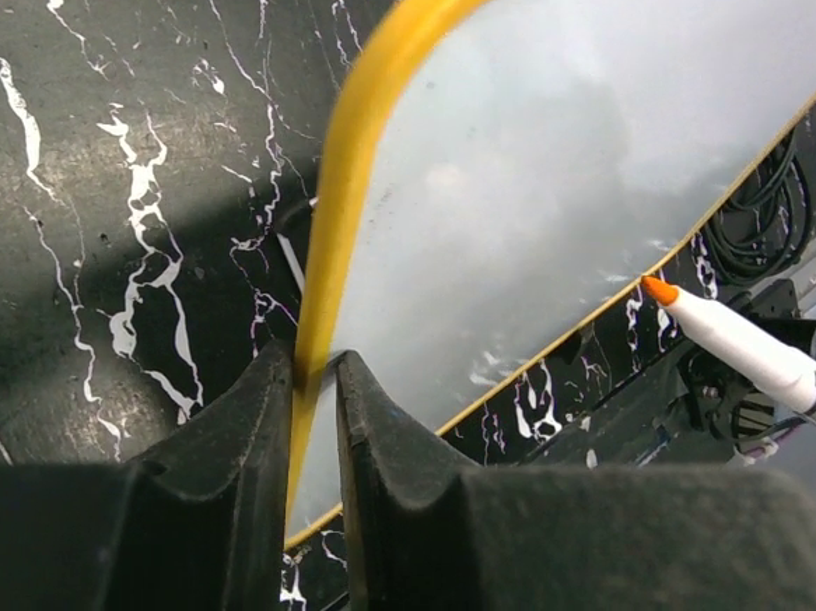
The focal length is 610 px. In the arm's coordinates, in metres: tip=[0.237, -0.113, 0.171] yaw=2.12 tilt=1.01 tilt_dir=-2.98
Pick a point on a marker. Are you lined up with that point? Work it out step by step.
Marker: at (788, 376)
Going straight down, the gripper lands at: (142, 326)
Gap right in the image ≈ 0.052 m
Gap up in the image ≈ 0.000 m
Image right, in the arm's axes = (cos(yaw), sin(yaw)) = (cos(2.12), sin(2.12)) = (-0.522, 0.853)
Image up, in the arm's axes = (-sin(yaw), cos(yaw)) = (-0.853, -0.522)
Move = gap right × image right + gap up × image up = 0.052 × (-0.522, 0.853) + 0.000 × (-0.853, -0.522) = (-0.027, 0.044) m
Goal = tip + move = (0.237, -0.113) + (-0.027, 0.044) = (0.210, -0.069) m
Length of the move = √((-0.027)² + 0.044²) = 0.052 m
Lined up (within 0.02 m)? 0.052 ≥ 0.02, so no
